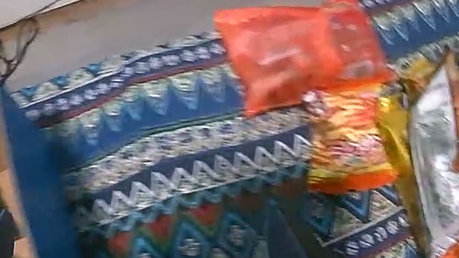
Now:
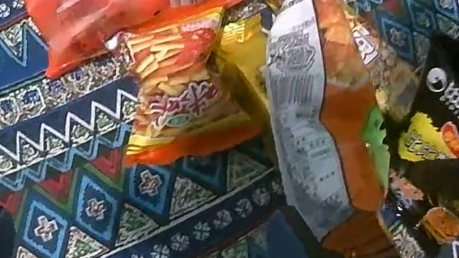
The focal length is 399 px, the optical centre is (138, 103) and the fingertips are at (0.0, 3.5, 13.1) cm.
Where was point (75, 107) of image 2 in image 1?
[265, 143]
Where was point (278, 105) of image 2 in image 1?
[425, 156]
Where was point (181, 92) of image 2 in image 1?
[361, 140]
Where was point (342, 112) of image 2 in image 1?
out of view
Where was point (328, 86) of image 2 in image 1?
[458, 146]
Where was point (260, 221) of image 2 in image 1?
[391, 244]
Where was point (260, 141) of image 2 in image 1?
[394, 186]
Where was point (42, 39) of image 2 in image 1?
[239, 83]
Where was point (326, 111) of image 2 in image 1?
[457, 162]
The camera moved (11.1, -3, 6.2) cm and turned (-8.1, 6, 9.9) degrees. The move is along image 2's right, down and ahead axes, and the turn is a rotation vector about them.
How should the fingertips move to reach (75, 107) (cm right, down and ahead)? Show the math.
In image 1: (265, 143)
Lens distortion: small
With the camera's turn undone = (265, 143) rotated by (8.1, -6, -9.9) degrees = (220, 68)
Shift in x = 220 - 75 = 145 px
Pixels from centre = 220 - 138 = 82 px
Depth = (focal length · move right - pixels from centre · move ahead) / shift = (399 · 11.1 - 82 · 6.2) / 145 = (4428.9 - 508.4) / 145 = 3920.5 / 145 = 27.0 cm
Right of the camera = (x - centre x) · depth / focal length = (75 - 138) · 27.0 / 399 = -4.3 cm
Down from the camera = (y - centre y) · depth / focal length = (107 - 103) · 27.0 / 399 = 0.3 cm
From the fingertips = (right, down, depth) - fingertips = (-4.3, 0.3, 27.0) - (0.0, 3.5, 13.1) = (-4.3, -3.2, 13.9) cm
Between the fingers? no
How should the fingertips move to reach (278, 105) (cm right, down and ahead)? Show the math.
In image 1: (425, 156)
Lens distortion: too large to triangulate
Depth by eye ≈ 17.9 cm
Right of the camera ≈ 6.6 cm
Down from the camera ≈ 0.1 cm
From the fingertips = (right, down, depth) - fingertips = (6.6, 0.1, 17.9) - (0.0, 3.5, 13.1) = (6.6, -3.4, 4.8) cm
Between the fingers? no
